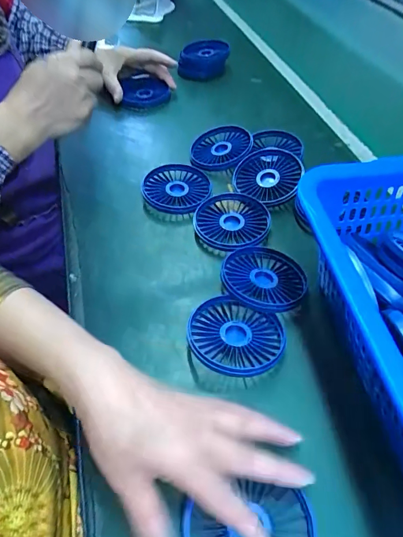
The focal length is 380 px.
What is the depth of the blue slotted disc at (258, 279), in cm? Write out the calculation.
Edges: (220, 279), (306, 279)
Physical size ≈ 8.9 cm
Apparent size = 306 - 220 = 86 px
Distance from the camera = focal length × physical size / apparent size = 380 × 8.9 / 86 = 39.3 cm
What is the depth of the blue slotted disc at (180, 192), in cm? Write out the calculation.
Edges: (141, 189), (211, 189)
Physical size ≈ 8.9 cm
Apparent size = 211 - 141 = 70 px
Distance from the camera = focal length × physical size / apparent size = 380 × 8.9 / 70 = 48.3 cm
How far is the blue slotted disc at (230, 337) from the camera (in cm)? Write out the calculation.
Edges: (187, 337), (285, 337)
Physical size ≈ 9.0 cm
Apparent size = 285 - 187 = 98 px
Distance from the camera = focal length × physical size / apparent size = 380 × 9.0 / 98 = 34.9 cm
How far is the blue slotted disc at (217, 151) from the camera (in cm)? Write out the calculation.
Edges: (190, 148), (251, 148)
Physical size ≈ 8.5 cm
Apparent size = 251 - 190 = 61 px
Distance from the camera = focal length × physical size / apparent size = 380 × 8.5 / 61 = 53.0 cm
